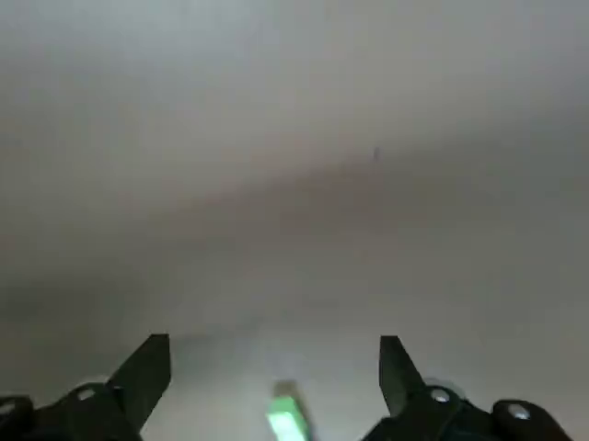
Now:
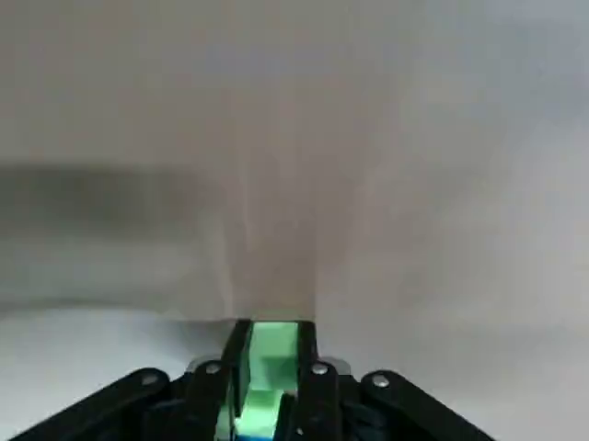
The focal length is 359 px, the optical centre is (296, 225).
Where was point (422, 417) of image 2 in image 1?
on the gripper
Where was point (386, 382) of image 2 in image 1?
on the gripper
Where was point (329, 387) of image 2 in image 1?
on the gripper
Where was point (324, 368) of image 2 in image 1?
on the gripper
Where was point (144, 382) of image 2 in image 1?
on the gripper
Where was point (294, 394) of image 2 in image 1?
moved
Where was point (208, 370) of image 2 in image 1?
on the gripper
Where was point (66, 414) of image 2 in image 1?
on the gripper
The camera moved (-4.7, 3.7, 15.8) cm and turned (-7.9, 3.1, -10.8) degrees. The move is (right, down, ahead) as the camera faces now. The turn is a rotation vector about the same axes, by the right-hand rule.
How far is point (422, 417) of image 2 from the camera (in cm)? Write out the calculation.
Match in image 1: it moves with the camera, so can't triangulate
Depth ≈ 8.7 cm
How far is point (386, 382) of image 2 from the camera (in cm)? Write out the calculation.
Match in image 1: it moves with the camera, so can't triangulate
Depth ≈ 10.1 cm
